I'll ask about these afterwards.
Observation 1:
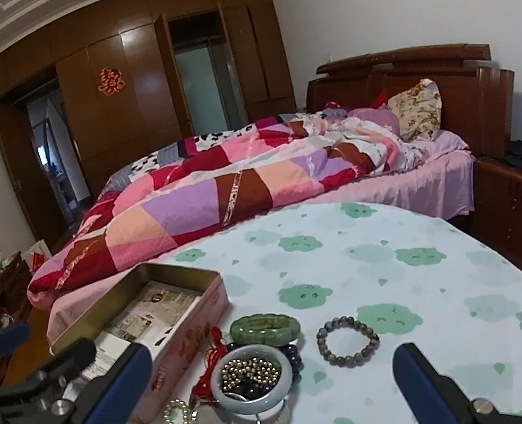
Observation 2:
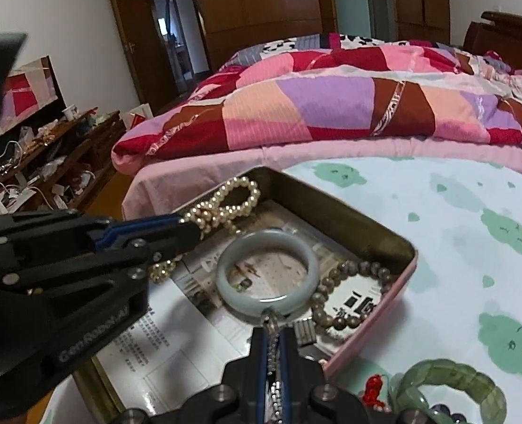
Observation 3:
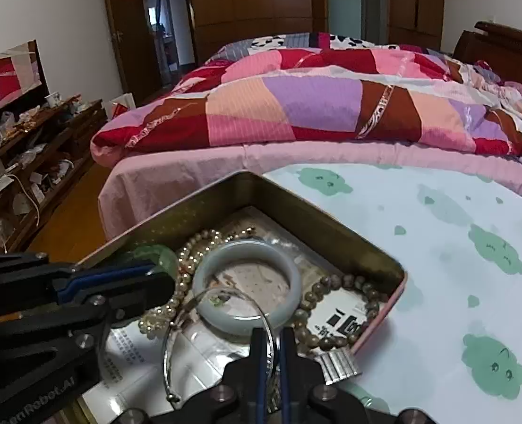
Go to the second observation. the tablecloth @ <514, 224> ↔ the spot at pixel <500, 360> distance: 15.3 cm.
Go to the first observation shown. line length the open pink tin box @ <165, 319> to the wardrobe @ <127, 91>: 324.6 cm.
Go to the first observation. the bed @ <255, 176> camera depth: 102.9 cm.
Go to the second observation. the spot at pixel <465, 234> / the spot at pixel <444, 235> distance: 2.2 cm.
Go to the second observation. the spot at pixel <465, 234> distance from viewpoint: 21.1 cm.
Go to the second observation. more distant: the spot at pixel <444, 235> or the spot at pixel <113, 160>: The spot at pixel <113, 160>.
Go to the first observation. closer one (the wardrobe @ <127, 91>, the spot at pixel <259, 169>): The spot at pixel <259, 169>.
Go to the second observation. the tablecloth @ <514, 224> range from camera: 20.5 cm.
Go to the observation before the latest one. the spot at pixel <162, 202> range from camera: 78.3 cm.
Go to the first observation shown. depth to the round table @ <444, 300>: 26.3 cm.
